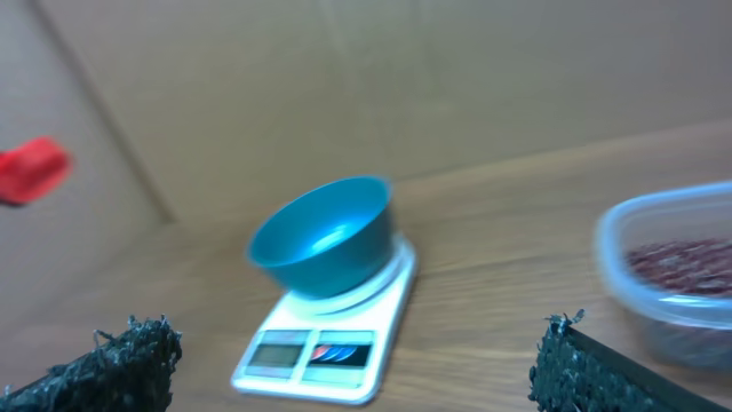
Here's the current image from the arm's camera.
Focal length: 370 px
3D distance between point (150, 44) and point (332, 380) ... 751 millimetres
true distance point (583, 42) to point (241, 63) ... 553 millimetres
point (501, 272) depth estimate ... 371 millimetres
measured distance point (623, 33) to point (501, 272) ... 350 millimetres
